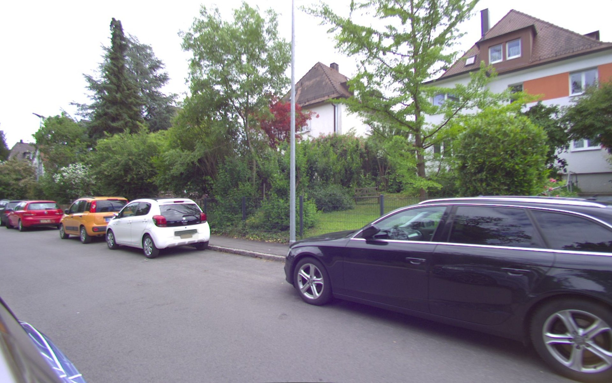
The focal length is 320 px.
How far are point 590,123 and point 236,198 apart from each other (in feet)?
43.4

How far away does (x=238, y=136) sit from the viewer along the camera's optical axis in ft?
49.7

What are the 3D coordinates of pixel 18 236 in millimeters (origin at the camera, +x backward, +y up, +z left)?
(-13479, -1894, 11989)

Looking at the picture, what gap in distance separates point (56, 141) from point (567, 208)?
31.0 meters

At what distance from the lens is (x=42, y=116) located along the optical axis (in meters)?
22.7

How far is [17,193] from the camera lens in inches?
1173

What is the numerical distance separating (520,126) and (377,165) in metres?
14.6

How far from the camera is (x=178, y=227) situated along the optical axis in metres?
7.97

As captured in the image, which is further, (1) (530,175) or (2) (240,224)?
(2) (240,224)

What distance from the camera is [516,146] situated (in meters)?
6.32

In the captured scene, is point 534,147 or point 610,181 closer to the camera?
point 534,147

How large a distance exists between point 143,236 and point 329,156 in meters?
9.02

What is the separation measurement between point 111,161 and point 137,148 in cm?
153

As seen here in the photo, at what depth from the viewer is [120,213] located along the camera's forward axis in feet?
29.6

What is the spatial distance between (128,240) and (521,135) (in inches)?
374

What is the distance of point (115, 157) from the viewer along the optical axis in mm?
17216

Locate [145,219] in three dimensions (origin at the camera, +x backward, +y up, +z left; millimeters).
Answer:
(-7851, -701, 3834)

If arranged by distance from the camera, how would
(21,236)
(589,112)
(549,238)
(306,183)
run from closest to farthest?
(549,238), (306,183), (589,112), (21,236)

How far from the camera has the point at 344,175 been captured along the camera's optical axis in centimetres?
1804

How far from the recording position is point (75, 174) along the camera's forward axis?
2037cm

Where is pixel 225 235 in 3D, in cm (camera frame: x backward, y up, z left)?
(-1110, -152, 265)

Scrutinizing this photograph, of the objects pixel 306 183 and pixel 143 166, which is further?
pixel 143 166

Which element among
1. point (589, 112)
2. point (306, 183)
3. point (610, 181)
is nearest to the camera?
point (306, 183)
